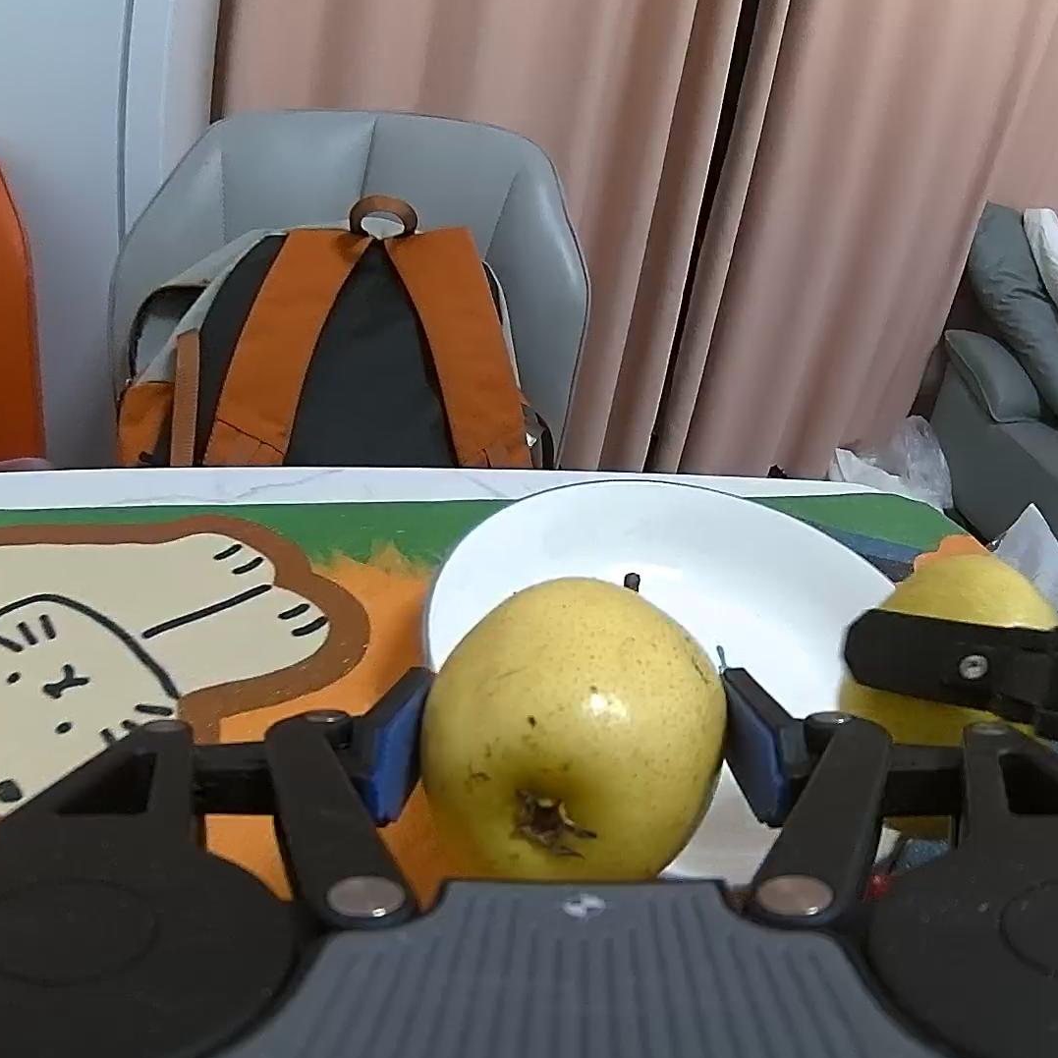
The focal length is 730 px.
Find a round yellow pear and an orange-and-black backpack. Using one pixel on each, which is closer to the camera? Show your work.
Round yellow pear: pixel (575, 720), depth ≈ 10.9 cm
Orange-and-black backpack: pixel (318, 348), depth ≈ 56.0 cm
Comparison: 10.9 < 56.0
Closer: round yellow pear
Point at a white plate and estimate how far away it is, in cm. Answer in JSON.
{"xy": [760, 587], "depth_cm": 32.1}
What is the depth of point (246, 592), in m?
0.286
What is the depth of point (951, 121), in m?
1.432
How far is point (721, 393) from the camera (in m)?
1.681
